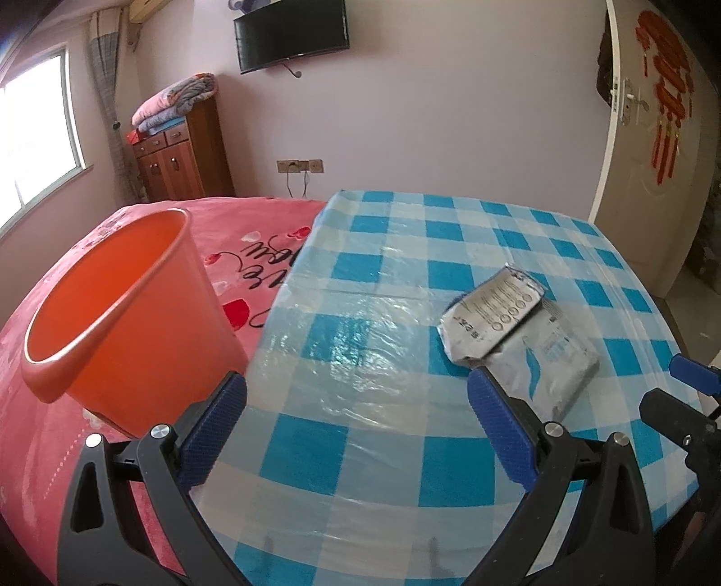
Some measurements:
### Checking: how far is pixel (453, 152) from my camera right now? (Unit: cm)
126.1 centimeters

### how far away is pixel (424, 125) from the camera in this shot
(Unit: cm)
121.3 centimeters

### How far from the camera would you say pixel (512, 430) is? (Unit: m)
0.069 meters

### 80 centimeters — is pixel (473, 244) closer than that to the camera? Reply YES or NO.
YES

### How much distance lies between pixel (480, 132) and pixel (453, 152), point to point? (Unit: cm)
19.2 centimeters

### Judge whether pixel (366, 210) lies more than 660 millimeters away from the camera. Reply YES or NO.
NO

